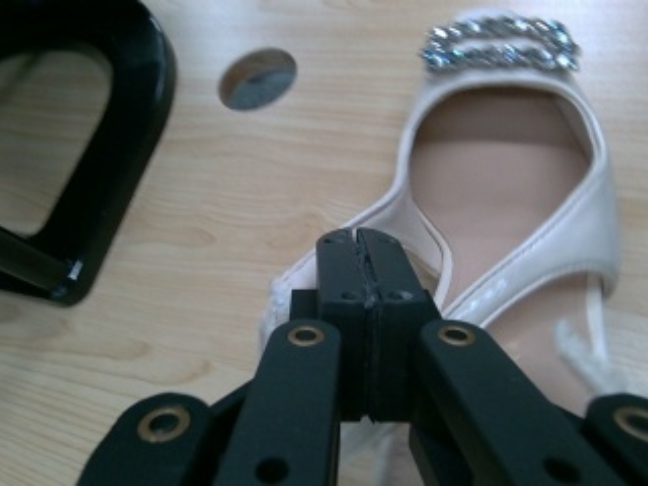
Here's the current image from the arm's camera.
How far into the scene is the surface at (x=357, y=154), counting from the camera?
21.8cm
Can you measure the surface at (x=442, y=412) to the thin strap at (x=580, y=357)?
10.9cm
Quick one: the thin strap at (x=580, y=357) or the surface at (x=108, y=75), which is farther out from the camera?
the surface at (x=108, y=75)
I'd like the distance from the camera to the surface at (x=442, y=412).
6.6cm
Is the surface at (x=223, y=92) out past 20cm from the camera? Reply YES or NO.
YES
